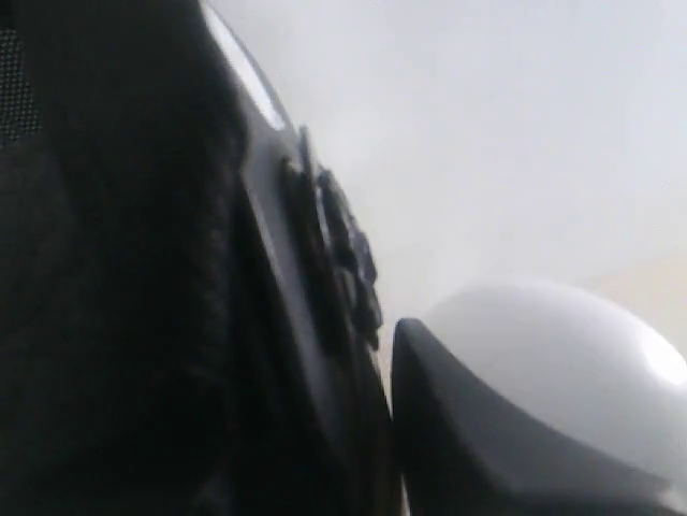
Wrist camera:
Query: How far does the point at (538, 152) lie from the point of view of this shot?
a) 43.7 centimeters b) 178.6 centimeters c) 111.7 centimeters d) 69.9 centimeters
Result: d
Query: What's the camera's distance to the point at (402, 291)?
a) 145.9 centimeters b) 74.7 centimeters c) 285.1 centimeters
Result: b
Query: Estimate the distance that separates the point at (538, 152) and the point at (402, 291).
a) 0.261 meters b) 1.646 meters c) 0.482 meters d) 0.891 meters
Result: a
